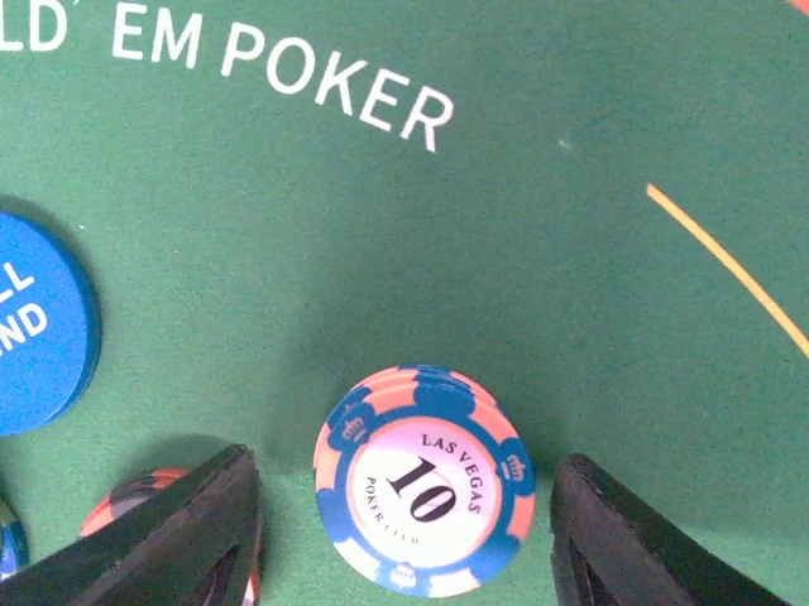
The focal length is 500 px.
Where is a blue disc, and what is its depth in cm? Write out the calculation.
Location: (48, 306)
Opposite edges: (50, 234), (50, 421)
Apparent size = 421 - 234 = 187 px
True size: about 4.0 cm
Depth = focal length * true size / apparent size = 500 * 4.0 / 187 = 10.7 cm
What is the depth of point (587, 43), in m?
0.087
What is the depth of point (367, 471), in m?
0.091
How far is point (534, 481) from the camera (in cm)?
8.8
